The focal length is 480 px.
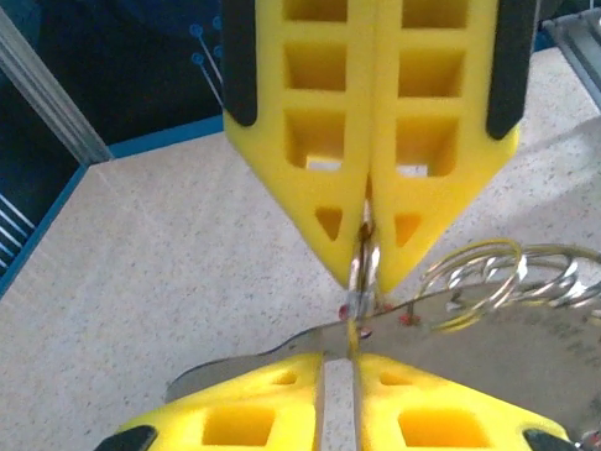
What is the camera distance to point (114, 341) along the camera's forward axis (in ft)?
1.586

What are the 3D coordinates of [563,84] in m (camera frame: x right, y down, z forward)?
(0.290, -0.156, 0.505)

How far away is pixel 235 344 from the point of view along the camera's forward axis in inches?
16.80

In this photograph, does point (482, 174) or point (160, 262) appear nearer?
point (482, 174)

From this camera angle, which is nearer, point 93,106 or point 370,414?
point 370,414

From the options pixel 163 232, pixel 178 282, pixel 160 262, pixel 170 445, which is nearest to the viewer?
pixel 170 445

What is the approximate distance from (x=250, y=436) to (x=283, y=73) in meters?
0.058

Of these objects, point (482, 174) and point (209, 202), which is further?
point (209, 202)

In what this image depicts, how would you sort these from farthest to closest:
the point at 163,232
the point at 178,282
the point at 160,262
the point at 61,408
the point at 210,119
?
the point at 210,119
the point at 163,232
the point at 160,262
the point at 178,282
the point at 61,408

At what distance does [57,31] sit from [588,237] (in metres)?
0.722

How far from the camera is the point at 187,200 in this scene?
61.1 centimetres

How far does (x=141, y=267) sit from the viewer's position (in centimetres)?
55.0

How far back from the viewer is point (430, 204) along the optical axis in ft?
0.266

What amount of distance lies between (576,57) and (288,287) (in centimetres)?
42.5

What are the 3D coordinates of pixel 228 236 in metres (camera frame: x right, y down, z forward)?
(-0.078, 0.012, 0.533)

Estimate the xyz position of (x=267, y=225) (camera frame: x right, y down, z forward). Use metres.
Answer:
(-0.035, 0.000, 0.522)

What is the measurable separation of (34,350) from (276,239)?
275 mm

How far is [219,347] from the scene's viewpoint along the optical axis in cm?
43.0

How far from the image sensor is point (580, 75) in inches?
19.88

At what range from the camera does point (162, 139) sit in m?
0.773

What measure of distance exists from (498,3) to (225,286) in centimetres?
43.2

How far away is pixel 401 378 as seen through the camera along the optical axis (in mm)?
80

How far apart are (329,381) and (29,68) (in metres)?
0.649
